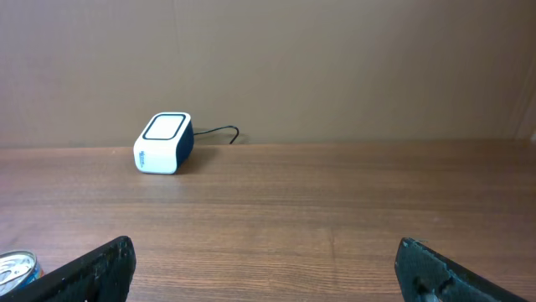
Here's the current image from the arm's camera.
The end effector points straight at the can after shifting 0.262 m to the left and 0.166 m down.
